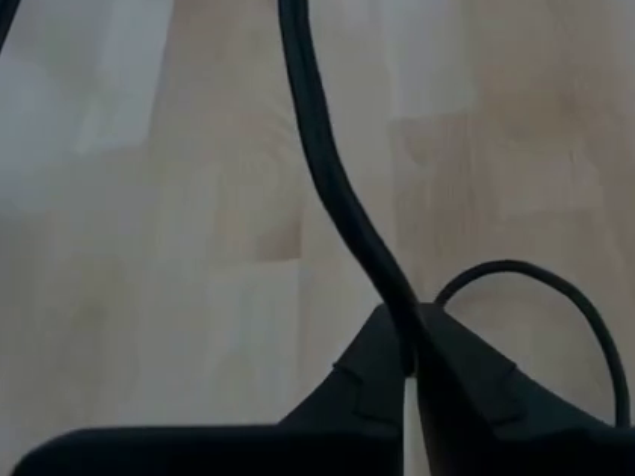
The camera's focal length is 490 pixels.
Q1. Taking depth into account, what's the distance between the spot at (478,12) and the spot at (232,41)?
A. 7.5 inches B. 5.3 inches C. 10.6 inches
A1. B

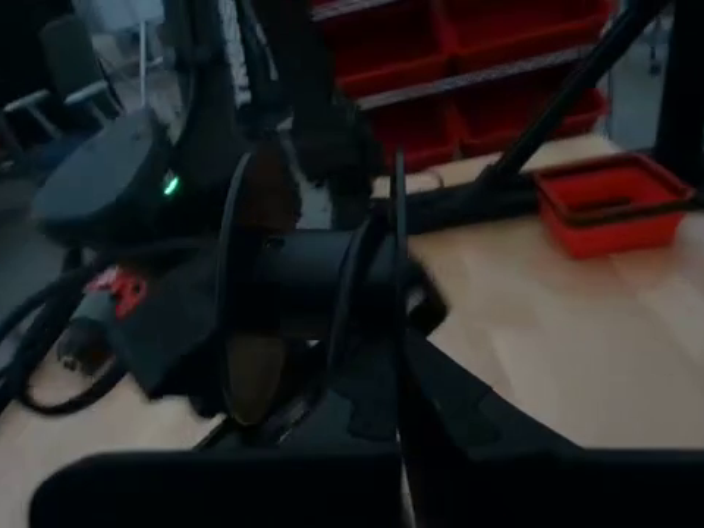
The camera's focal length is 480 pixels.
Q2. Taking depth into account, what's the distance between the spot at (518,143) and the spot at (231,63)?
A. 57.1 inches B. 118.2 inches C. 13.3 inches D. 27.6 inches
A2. C

